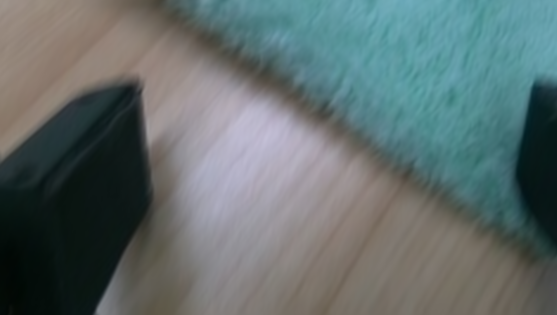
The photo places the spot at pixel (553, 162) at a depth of 8.2 cm.
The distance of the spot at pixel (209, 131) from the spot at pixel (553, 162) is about 6.5 cm.
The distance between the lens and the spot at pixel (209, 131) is 10.9 cm.
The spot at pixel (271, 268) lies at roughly 9.9 cm from the camera.
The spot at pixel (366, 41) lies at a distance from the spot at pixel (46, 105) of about 6.9 cm.
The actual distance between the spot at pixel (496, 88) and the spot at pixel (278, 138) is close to 4.5 cm.
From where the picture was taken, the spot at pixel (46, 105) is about 11.1 cm away.
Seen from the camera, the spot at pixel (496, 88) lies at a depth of 9.8 cm.
